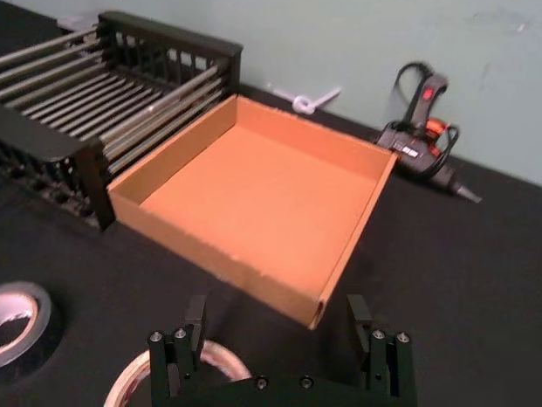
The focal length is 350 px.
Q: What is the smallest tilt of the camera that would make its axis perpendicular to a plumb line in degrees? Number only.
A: 44
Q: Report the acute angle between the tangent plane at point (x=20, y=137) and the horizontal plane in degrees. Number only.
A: 2
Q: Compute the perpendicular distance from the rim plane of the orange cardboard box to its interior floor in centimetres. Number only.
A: 4
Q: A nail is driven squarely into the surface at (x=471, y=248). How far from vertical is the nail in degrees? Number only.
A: 0
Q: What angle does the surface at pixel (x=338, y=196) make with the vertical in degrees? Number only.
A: 89
